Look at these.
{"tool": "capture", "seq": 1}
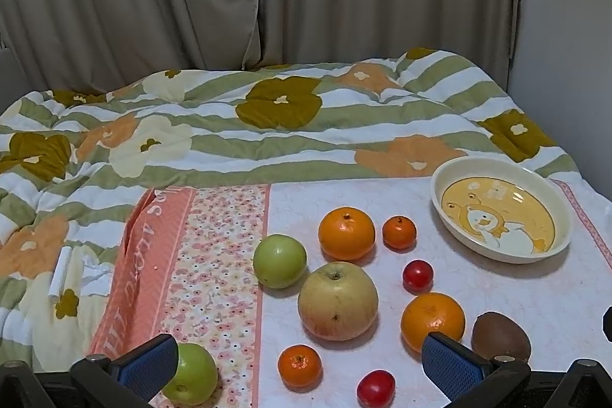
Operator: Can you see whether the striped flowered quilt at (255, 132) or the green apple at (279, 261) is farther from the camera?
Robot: the striped flowered quilt
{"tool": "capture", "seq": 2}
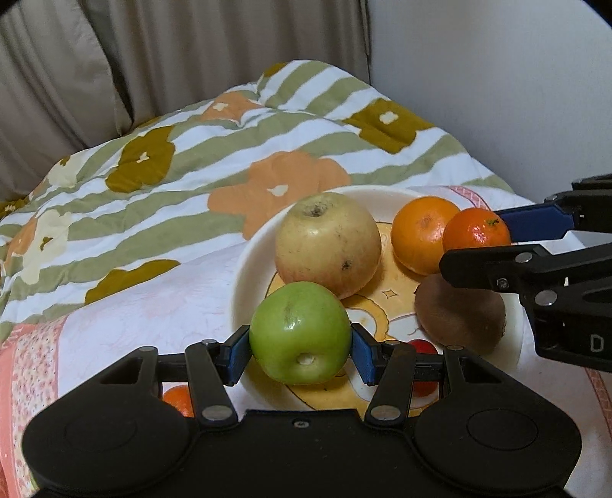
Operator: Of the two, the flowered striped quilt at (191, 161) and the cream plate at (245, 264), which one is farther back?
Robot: the flowered striped quilt
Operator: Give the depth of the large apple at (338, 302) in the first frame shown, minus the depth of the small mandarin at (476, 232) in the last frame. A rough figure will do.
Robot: 202 millimeters
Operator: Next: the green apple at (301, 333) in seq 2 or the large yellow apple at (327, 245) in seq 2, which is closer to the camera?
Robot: the green apple
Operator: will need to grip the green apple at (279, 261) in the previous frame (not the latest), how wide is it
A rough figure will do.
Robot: about 55 millimeters
